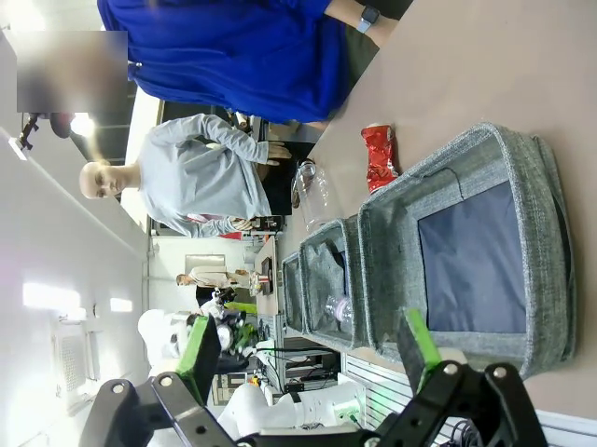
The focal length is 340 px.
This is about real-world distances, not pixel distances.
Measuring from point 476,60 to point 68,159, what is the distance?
10.472ft

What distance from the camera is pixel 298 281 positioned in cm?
109.9

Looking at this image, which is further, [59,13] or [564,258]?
[59,13]

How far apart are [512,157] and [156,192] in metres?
1.221

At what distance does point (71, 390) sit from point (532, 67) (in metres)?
3.268

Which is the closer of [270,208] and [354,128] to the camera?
[354,128]

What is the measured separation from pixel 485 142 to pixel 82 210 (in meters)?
3.458

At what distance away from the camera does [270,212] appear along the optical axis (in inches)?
52.45

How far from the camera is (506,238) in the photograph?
1.011ft

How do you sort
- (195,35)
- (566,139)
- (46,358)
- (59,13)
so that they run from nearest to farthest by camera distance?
(566,139) < (195,35) < (46,358) < (59,13)

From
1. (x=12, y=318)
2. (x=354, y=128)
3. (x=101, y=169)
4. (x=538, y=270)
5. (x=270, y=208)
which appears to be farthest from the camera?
(x=12, y=318)

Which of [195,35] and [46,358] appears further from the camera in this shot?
[46,358]

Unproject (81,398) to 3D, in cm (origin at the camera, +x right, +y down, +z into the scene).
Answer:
(-195.4, 151.5, 232.0)

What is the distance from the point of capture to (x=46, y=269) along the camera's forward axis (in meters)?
2.103

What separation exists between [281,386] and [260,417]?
1364 mm

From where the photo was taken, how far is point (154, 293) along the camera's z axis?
499.8 centimetres

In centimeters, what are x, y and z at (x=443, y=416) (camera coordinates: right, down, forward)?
(4.5, 5.8, 8.7)

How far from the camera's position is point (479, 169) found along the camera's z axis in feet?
1.108

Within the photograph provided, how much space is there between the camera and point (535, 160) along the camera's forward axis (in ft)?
0.787

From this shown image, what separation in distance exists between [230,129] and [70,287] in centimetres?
236.5

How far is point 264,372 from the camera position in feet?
8.102

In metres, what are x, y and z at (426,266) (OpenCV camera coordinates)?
(0.181, 0.052, 0.453)

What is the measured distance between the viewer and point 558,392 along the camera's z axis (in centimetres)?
22.8
